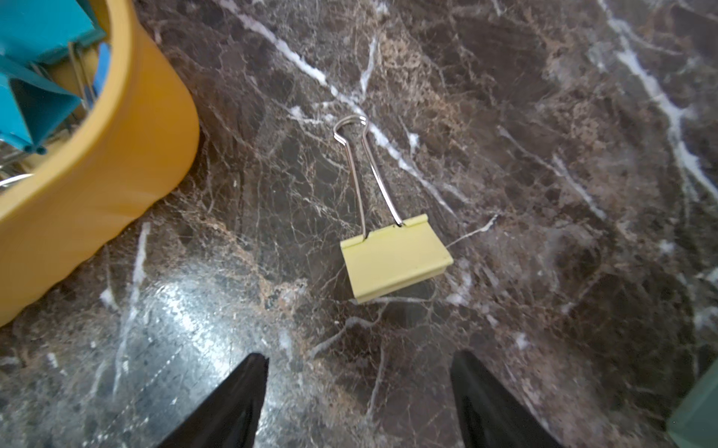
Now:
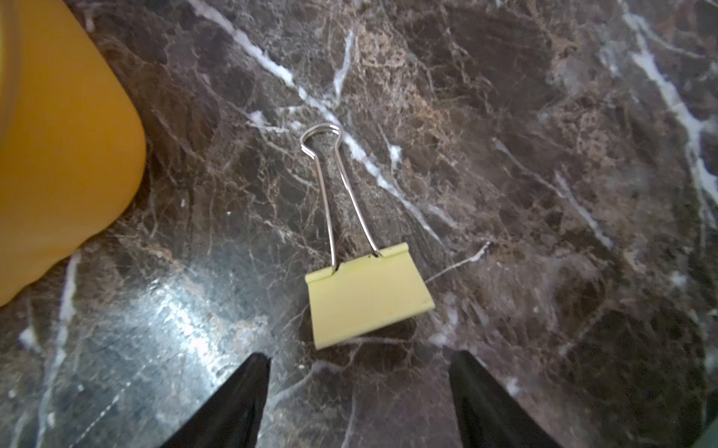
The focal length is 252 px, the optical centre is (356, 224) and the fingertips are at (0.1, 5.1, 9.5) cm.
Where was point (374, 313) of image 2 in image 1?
[402, 269]
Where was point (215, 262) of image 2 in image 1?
[262, 233]
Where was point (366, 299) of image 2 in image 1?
[393, 259]
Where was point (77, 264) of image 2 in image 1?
[147, 235]
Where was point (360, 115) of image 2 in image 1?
[383, 108]
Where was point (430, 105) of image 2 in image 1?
[443, 99]
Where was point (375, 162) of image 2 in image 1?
[396, 147]
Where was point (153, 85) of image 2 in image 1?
[210, 86]
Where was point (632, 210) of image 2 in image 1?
[622, 186]
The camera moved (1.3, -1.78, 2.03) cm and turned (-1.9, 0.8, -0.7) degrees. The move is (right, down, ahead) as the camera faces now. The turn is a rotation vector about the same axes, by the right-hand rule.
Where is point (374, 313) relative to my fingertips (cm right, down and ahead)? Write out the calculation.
In image 1: (402, 269)
Lens distortion: small
With the camera's turn undone = (402, 269) rotated by (1.9, -0.8, 0.7) degrees = (398, 261)
Disparity in y = 261 - 313 = -52 px
Pixels from centre = 261 - 224 = 37 px
Depth = (focal length * move down - pixels from centre * move ahead) / disparity = (252 * (-1.78) - 37 * 2.03) / (-52) = (-448.56 - 75.11) / (-52) = -523.67 / (-52) = 10.1 cm
Right of the camera: about 0.7 cm
Down from the camera: about 3.3 cm
Offset = (right, down, depth) - fingertips = (0.7, 3.3, 10.1) - (0.1, 5.1, 9.5) = (0.6, -1.8, 0.6) cm
Between the fingers? maybe
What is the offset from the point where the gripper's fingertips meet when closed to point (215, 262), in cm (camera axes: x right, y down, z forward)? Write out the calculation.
In image 1: (262, 233)
Lens distortion: small
With the camera's turn undone = (262, 233) rotated by (1.9, -0.8, 0.7) degrees = (258, 223)
Disparity in x = 258 - 215 = 43 px
Pixels from centre = 258 - 356 = -98 px
Depth = (focal length * move right - pixels from centre * move ahead) / disparity = (252 * 1.3 - (-98) * 2.03) / 43 = (327.6 - (-198.94)) / 43 = 526.54 / 43 = 12.2 cm
Right of the camera: about -6.8 cm
Down from the camera: about 1.7 cm
Offset = (right, down, depth) - fingertips = (-6.8, 1.7, 12.2) - (0.1, 5.1, 9.5) = (-6.9, -3.4, 2.7) cm
Between the fingers? no
